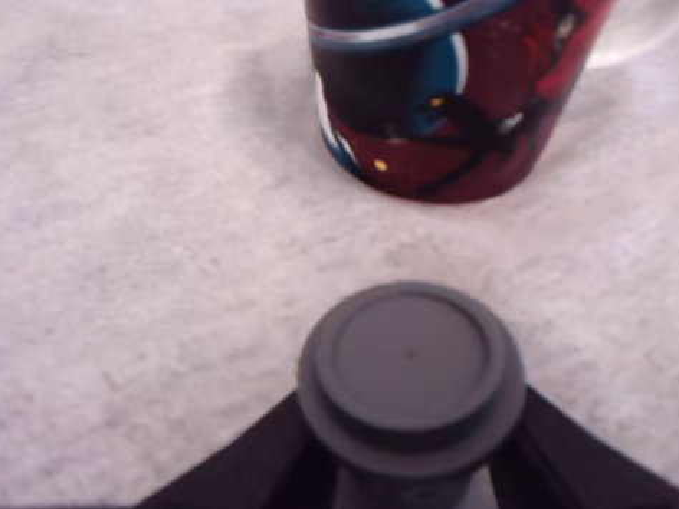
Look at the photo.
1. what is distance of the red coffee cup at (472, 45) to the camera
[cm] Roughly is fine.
approximately 13cm
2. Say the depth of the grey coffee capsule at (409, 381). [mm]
approximately 87mm
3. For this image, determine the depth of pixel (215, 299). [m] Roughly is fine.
approximately 0.15m
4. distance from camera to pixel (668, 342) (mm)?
approximately 146mm
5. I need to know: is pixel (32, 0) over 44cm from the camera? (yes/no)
no
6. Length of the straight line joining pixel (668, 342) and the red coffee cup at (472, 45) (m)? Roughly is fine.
approximately 0.08m
